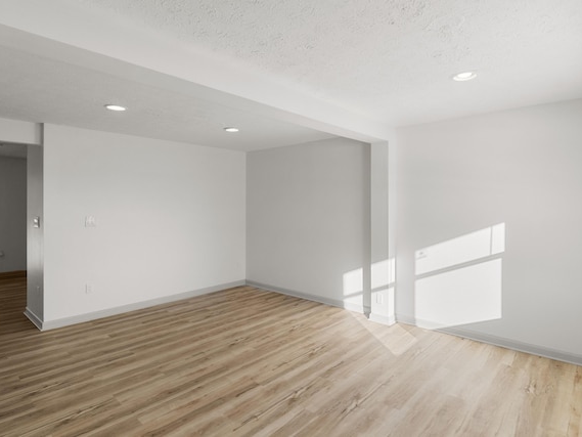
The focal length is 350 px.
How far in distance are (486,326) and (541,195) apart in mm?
1448

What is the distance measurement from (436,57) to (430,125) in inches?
73.7

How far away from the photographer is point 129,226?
4.80 m

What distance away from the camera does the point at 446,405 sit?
2.54 metres

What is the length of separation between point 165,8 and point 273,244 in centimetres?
438

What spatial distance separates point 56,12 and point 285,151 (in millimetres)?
4084

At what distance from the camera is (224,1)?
1.66m

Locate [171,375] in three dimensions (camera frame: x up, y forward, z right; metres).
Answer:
(-1.35, 2.98, -1.03)

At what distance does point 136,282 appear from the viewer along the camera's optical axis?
191 inches

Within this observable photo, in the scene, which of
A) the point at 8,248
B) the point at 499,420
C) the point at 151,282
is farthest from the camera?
the point at 8,248

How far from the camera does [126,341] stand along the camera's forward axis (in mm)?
3724

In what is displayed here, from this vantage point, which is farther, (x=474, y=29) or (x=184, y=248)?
(x=184, y=248)

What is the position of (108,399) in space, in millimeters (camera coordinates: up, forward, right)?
(-1361, 2604, -1368)

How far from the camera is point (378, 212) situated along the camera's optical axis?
4.29 meters

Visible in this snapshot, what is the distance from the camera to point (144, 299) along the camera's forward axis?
4.95 metres

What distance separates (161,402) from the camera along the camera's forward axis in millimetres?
2568

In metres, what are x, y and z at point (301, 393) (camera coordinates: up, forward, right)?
(-1.36, 2.70, 0.08)

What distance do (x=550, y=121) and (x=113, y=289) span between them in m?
5.34

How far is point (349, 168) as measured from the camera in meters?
4.79

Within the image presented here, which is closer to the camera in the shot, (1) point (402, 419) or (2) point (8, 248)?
(1) point (402, 419)

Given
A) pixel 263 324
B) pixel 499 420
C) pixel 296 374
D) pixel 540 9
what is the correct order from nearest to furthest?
pixel 540 9, pixel 499 420, pixel 296 374, pixel 263 324

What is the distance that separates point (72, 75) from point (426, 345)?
4.01m

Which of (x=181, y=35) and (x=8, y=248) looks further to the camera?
(x=8, y=248)
